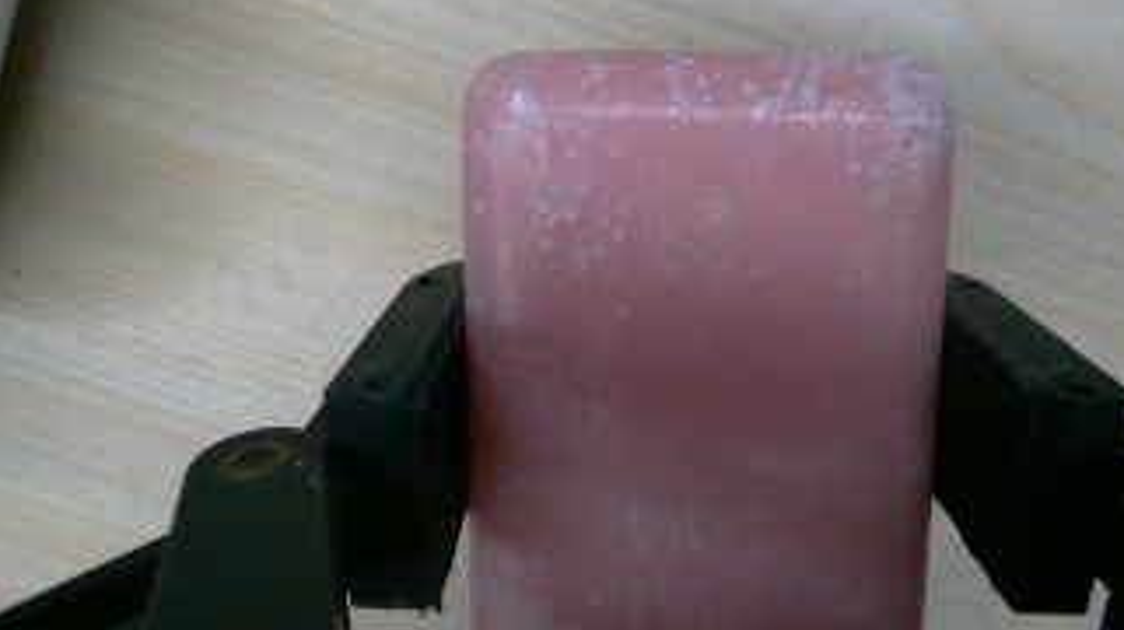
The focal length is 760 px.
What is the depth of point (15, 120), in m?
0.151
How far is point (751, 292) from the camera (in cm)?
7.5
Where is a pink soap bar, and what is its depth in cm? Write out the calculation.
Location: (709, 190)
Endpoints: (470, 371), (936, 371)
Apparent span = 936 - 470 = 466 px
Physical span: about 4.8 cm
Depth = focal length * physical span / apparent span = 760 * 4.8 / 466 = 7.8 cm
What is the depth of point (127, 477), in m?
0.156
